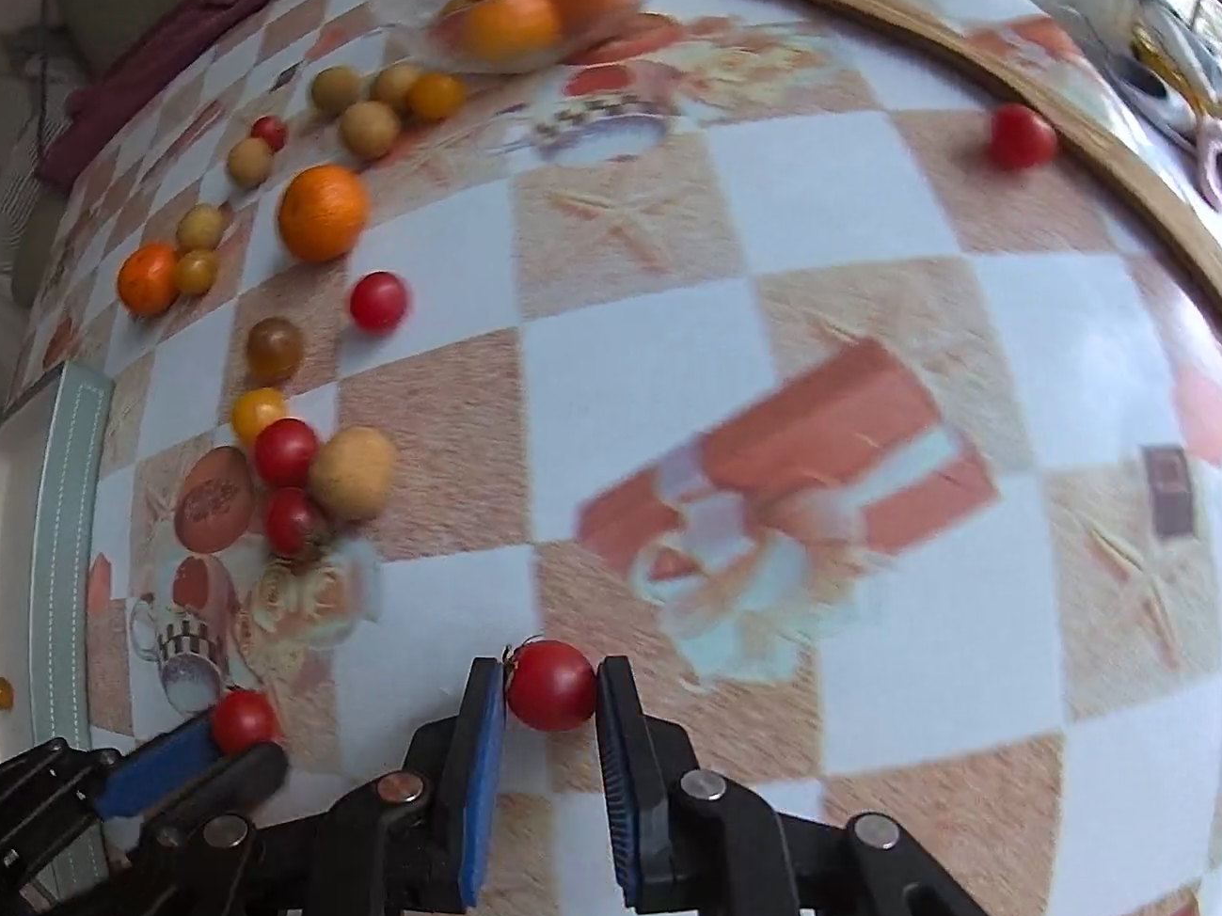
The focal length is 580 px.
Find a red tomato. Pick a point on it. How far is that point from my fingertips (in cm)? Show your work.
Where the fingertips would meet: pixel (551, 691), depth ~ 12.9 cm
Red tomato: pixel (552, 681), depth ~ 11.7 cm
Forward = object depth - fingertip depth = 11.7 - 12.9 = -1.2 cm
Right of the fingertips ~ 0.0 cm
Down from the fingertips ~ -0.6 cm
Total distance = sqrt(forward**2 + right**2 + down**2) = sqrt((-1.2)**2 + 0.0**2 + (-0.6)**2) = 1.3 cm
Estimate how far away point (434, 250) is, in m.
0.175
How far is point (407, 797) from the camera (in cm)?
7.6
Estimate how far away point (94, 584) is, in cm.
22.3
